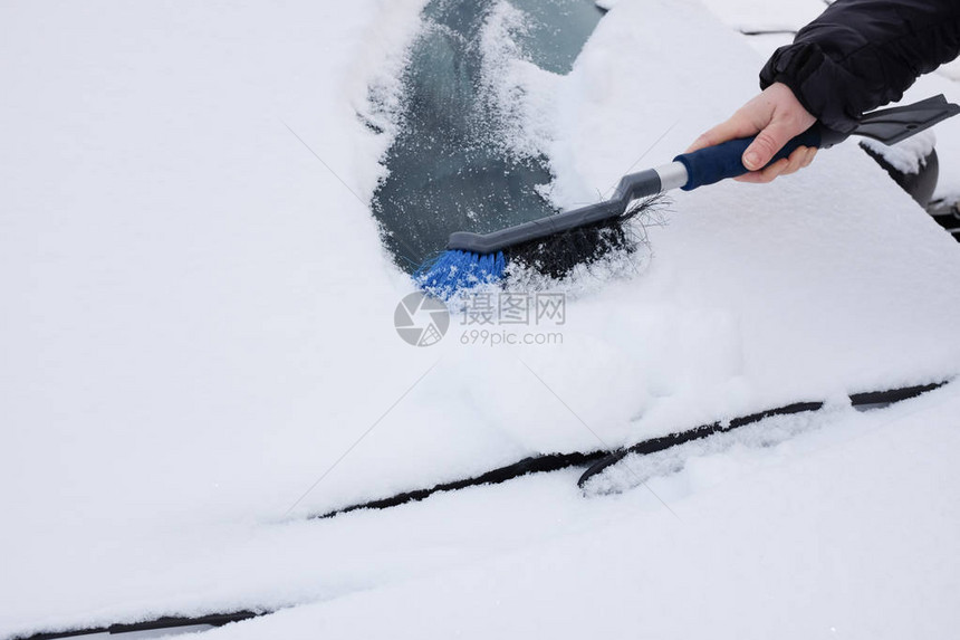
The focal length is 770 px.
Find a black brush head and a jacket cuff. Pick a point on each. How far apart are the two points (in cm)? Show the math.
Black brush head: pixel (585, 242), depth ≈ 71.8 cm
Jacket cuff: pixel (815, 84), depth ≈ 68.1 cm
Gap in the image plane ≈ 24.1 cm
Depth gap = 71.8 - 68.1 = 3.7 cm
Straight-line distance = √(gap in the image plane² + depth gap²) = √(24.1² + 3.7²) = 24.4 cm
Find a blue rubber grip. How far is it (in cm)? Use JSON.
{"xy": [732, 156], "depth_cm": 72.1}
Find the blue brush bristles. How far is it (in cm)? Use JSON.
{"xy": [460, 271], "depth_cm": 68.9}
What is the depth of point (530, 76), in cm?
87.0
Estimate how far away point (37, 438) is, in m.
0.57
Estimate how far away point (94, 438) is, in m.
0.58
